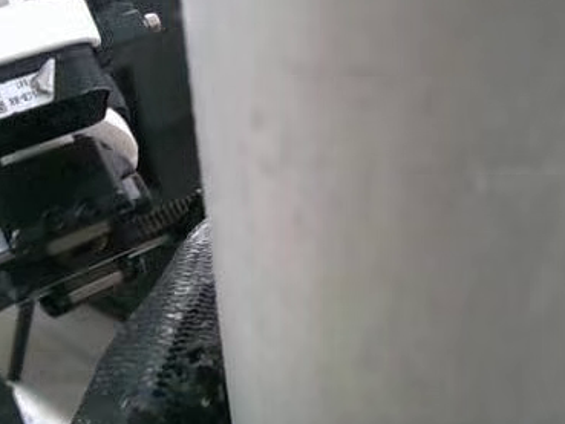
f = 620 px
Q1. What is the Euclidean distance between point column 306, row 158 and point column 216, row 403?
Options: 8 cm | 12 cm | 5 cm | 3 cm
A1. 3 cm

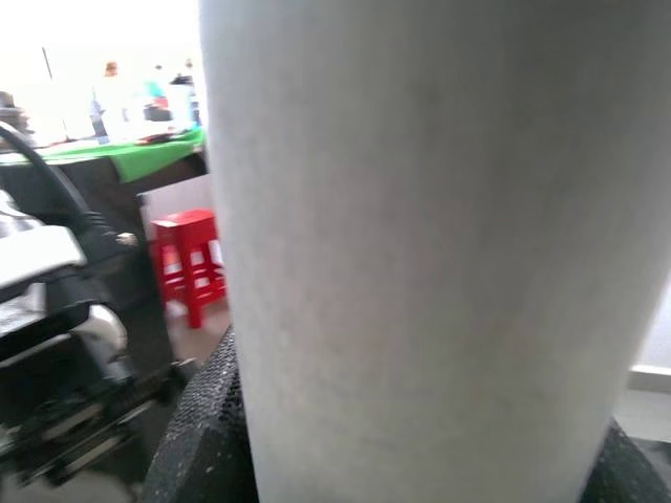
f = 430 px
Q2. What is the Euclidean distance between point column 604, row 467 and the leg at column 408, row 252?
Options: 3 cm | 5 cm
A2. 5 cm

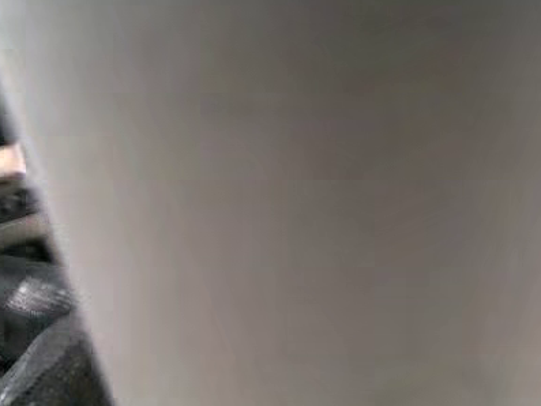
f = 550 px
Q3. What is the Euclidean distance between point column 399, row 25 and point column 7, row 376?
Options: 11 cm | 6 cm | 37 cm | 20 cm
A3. 6 cm

